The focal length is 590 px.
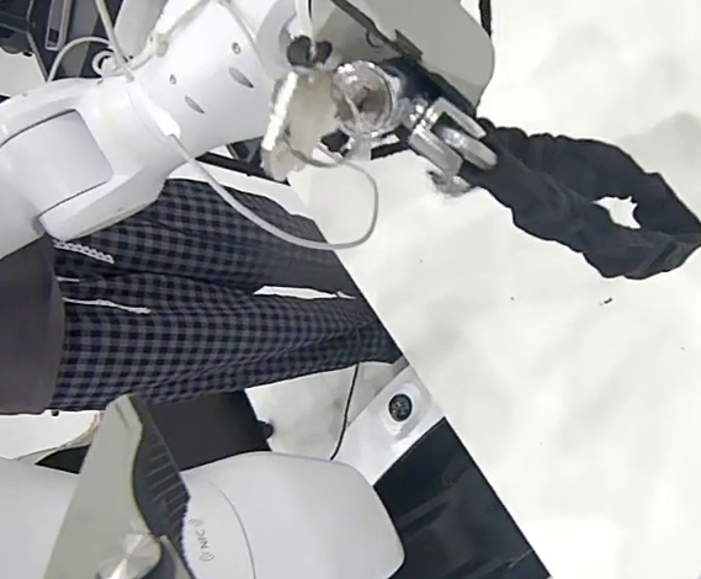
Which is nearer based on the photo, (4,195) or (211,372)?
(4,195)

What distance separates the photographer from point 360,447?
1.028 metres

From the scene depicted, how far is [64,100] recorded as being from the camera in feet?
1.599

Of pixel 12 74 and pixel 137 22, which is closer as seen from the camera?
pixel 137 22

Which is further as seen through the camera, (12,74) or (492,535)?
(12,74)

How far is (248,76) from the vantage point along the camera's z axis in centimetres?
41.6

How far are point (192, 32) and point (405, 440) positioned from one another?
67.6 centimetres

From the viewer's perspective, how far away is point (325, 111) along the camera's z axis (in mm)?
168

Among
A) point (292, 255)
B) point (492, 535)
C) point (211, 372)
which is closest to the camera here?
point (492, 535)

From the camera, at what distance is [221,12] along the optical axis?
400 mm

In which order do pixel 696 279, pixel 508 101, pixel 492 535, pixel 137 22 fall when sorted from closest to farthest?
1. pixel 696 279
2. pixel 508 101
3. pixel 492 535
4. pixel 137 22

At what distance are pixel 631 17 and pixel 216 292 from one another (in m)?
0.744

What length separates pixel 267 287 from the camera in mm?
1101

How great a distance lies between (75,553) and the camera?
0.098 meters

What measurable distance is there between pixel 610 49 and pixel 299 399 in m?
1.460

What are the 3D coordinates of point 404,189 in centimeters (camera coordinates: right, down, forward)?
(5.8, -11.2, 69.3)

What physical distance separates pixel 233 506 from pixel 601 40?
53.5 cm

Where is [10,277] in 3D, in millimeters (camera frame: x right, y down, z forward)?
(-424, -10, 831)

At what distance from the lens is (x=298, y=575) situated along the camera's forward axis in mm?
521

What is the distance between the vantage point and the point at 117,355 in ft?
2.930

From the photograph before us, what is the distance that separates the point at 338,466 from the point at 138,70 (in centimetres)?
41.3

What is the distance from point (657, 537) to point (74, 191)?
1.768 ft

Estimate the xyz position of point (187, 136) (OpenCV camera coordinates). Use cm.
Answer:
(-11.6, -10.8, 47.1)
